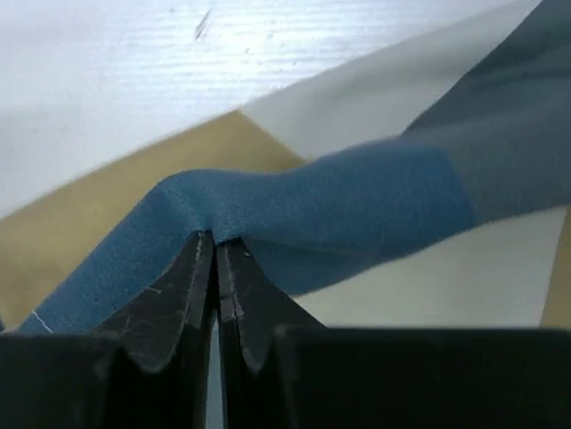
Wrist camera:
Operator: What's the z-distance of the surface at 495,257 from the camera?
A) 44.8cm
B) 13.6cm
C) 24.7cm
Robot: C
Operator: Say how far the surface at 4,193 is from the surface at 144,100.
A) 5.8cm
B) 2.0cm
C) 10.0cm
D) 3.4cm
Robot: C
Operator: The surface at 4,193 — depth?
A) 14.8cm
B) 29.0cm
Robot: B
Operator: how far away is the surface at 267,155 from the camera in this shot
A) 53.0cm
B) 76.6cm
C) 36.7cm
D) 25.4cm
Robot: D
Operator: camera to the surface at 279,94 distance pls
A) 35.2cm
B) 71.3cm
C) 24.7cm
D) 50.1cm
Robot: C
